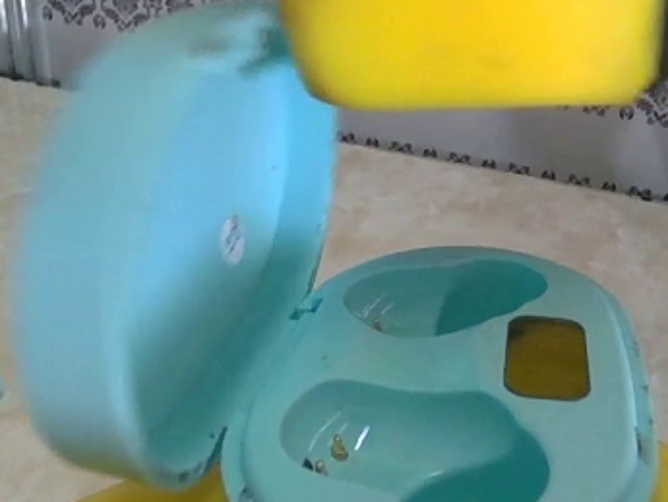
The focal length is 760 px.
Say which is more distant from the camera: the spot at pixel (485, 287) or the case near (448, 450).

The spot at pixel (485, 287), by depth.

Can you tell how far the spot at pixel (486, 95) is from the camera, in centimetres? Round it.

It's roughly 7cm from the lens.

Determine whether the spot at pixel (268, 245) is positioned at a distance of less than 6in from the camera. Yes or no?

yes

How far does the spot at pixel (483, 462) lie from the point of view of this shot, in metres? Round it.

Its depth is about 0.07m.

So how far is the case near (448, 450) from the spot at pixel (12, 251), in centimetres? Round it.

Approximately 48cm.

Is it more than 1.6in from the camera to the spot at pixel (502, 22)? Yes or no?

yes

